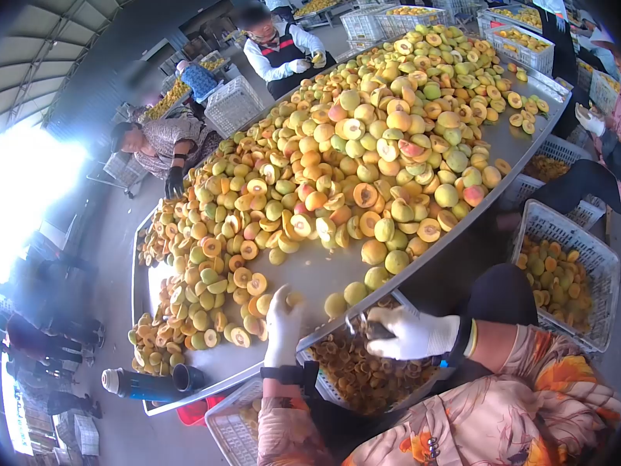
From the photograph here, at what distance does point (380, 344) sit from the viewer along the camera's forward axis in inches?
12.44

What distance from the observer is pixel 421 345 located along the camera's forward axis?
281 millimetres

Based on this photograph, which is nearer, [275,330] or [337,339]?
[275,330]

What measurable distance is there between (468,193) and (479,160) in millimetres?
123

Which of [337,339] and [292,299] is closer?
[292,299]

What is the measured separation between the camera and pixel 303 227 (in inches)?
25.29

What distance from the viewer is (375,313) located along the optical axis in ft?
1.110

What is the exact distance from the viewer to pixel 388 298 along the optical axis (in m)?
0.694

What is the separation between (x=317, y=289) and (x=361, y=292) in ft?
0.387

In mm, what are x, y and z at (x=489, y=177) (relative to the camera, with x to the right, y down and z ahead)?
(461, -146, 477)

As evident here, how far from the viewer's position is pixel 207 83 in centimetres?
254.9

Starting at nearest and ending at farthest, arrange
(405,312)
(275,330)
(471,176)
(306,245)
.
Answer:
(405,312), (275,330), (471,176), (306,245)

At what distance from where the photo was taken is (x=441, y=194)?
522mm

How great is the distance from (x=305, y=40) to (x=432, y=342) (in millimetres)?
1640

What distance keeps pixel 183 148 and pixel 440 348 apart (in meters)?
1.207

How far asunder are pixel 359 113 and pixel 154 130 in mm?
1097

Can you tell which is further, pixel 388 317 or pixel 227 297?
pixel 227 297

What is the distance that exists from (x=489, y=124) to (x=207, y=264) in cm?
109.9

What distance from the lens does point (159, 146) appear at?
3.735 ft

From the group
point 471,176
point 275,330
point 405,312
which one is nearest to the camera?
point 405,312

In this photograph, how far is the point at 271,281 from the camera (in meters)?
0.662

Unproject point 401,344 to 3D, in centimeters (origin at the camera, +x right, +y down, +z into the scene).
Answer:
(13.0, 15.6, 29.3)

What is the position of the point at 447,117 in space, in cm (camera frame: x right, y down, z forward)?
(38.2, -32.4, 53.1)
